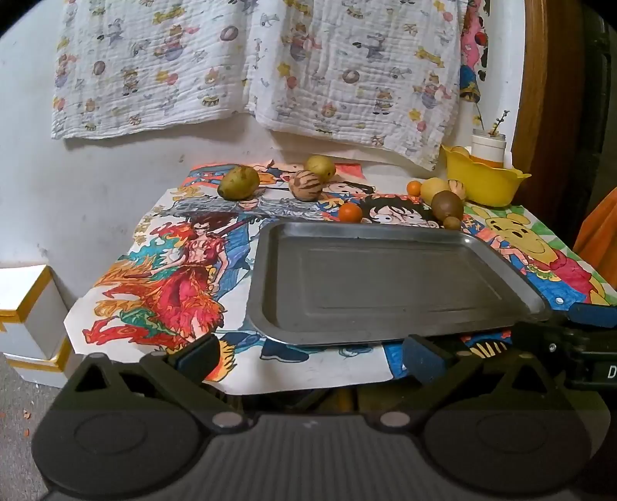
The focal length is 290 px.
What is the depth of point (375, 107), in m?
0.538
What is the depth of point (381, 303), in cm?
25.7
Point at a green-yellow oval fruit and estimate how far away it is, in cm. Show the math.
Position in the image: (241, 181)
Opposite edges: (226, 200), (252, 167)
Size in pixels = √((252 - 226)² + (200 - 167)²) = 42 px
Real size ≈ 6.5 cm
Distance = focal length × real size / size in pixels = 290 × 6.5 / 42 = 44.9 cm
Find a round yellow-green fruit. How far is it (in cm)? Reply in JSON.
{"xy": [431, 187], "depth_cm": 47.3}
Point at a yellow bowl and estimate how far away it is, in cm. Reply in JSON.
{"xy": [491, 187], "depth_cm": 49.4}
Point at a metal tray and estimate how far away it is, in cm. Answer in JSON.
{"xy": [326, 282], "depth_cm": 27.5}
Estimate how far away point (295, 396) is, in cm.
17.2
